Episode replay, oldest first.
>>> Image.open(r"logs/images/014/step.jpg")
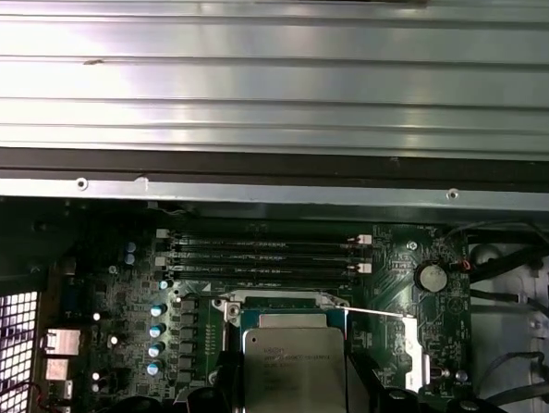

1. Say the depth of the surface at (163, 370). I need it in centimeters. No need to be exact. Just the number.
27
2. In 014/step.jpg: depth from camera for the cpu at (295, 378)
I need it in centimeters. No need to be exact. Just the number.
14
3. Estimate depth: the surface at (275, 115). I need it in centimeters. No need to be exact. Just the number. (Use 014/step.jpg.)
32
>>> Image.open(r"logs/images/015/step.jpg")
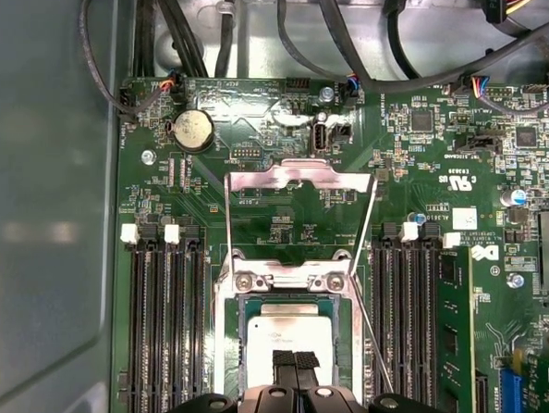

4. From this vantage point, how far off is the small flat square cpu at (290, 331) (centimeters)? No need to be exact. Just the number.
18
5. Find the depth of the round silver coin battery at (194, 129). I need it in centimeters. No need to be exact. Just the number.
19
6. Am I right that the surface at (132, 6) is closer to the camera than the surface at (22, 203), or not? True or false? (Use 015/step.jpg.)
False.
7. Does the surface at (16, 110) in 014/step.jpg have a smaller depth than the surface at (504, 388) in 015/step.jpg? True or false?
False.
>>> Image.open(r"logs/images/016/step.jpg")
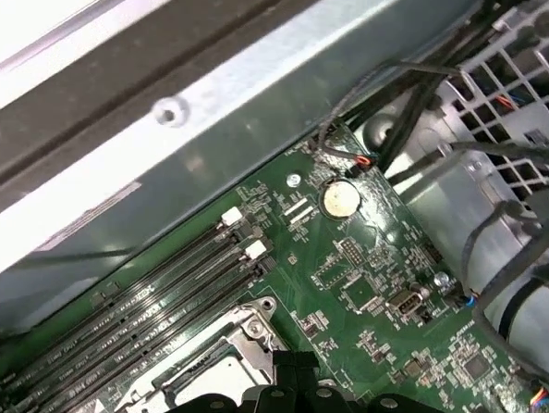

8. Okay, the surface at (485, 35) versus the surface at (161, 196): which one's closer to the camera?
surface at (161, 196)
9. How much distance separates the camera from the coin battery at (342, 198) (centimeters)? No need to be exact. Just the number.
20
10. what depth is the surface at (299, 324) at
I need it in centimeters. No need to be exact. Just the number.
20
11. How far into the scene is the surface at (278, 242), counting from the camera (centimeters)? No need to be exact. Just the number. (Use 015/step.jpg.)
19
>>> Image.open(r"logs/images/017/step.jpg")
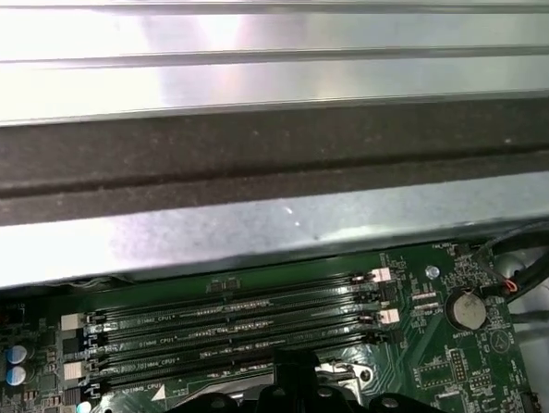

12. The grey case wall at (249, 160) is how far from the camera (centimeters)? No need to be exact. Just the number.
5
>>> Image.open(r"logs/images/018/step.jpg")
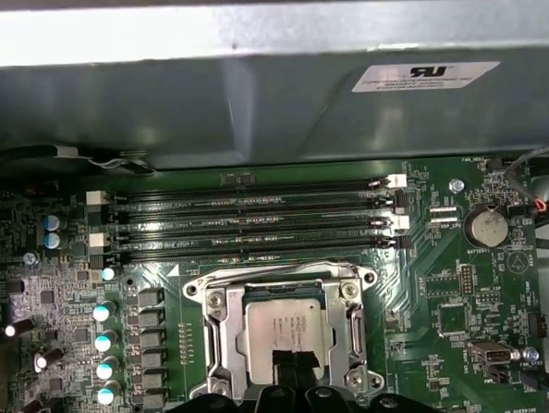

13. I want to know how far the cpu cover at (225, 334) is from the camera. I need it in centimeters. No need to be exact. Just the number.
18
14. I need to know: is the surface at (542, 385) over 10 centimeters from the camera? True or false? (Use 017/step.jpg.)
True.
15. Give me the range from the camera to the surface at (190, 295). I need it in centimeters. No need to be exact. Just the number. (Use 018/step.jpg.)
19
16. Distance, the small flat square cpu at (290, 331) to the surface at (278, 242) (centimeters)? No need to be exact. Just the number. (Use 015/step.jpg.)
5
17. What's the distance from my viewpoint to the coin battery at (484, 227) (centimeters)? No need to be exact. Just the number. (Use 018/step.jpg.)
20
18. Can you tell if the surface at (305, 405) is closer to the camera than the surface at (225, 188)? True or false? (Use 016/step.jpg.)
True.
